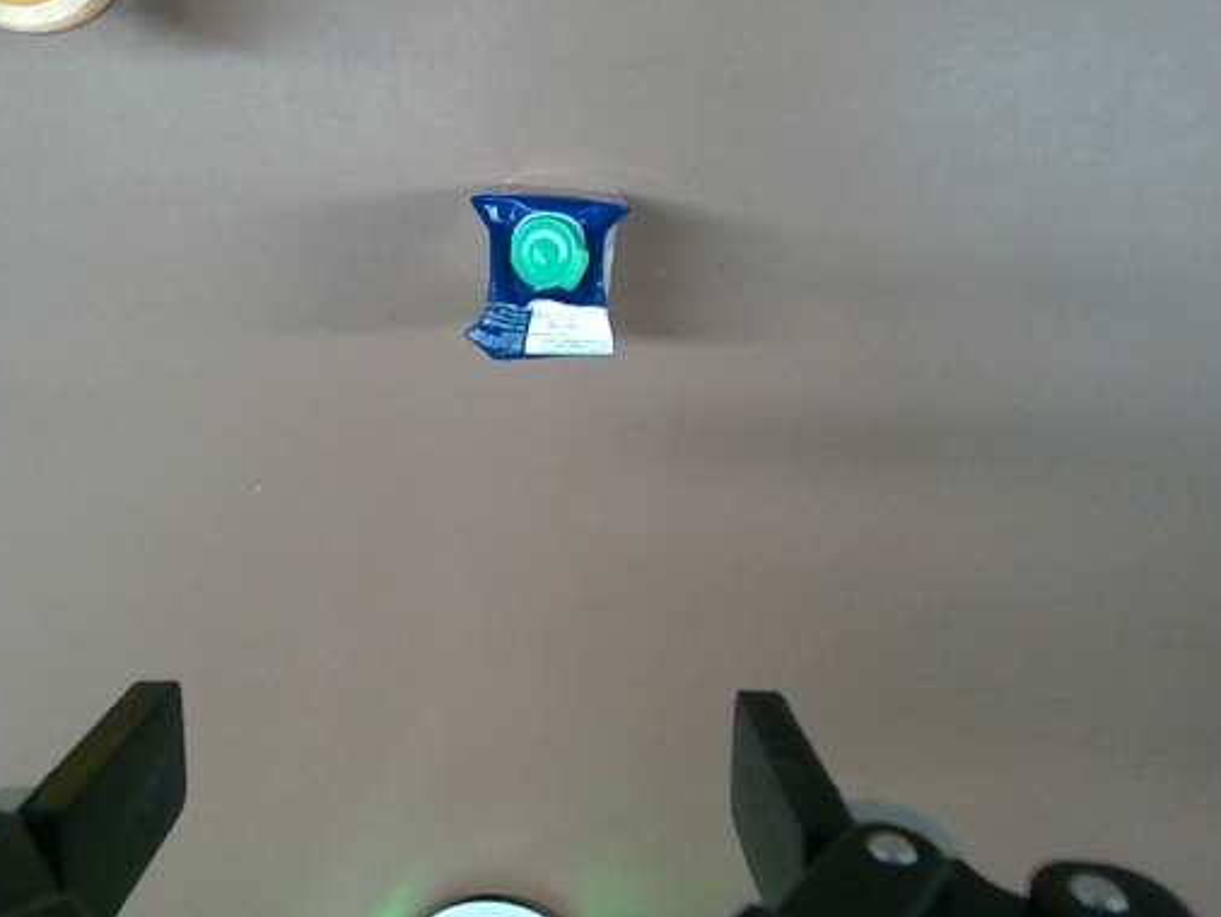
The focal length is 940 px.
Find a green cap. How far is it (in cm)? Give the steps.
Pixel: (551, 257)
Edges: (550, 213), (550, 288)
Apparent size = 288 - 213 = 75 px
Actual size: about 3.2 cm
Depth = focal length * actual size / apparent size = 940 * 3.2 / 75 = 40.1 cm
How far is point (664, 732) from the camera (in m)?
0.682
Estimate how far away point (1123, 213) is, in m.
0.576
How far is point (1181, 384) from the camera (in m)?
0.599
